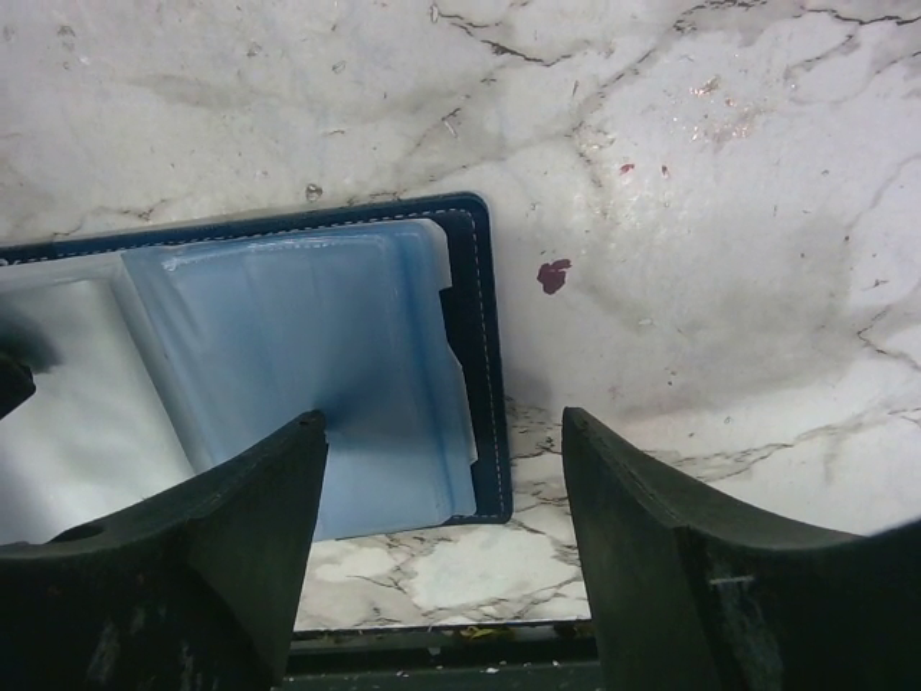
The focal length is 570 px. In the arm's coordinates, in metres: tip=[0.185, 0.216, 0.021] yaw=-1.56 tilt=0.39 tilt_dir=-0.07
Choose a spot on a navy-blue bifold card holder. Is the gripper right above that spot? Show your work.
Navy-blue bifold card holder: at (190, 337)
Where the gripper would land: (442, 421)
Error right in the image: about -0.064 m
Error up in the image: about 0.024 m
Image right, in the arm's axes = (cos(yaw), sin(yaw)) = (cos(-1.56), sin(-1.56)) = (0.011, -1.000)
Image up, in the arm's axes = (-sin(yaw), cos(yaw)) = (1.000, 0.011)
Move = error right * image right + error up * image up = -0.064 * (0.011, -1.000) + 0.024 * (1.000, 0.011) = (0.023, 0.064) m
New position = tip + move = (0.185, 0.216) + (0.023, 0.064) = (0.208, 0.280) m
Length of the move = sqrt(0.023^2 + 0.064^2) = 0.068 m
Lined up (within 0.02 m)? 0.068 >= 0.02, so no
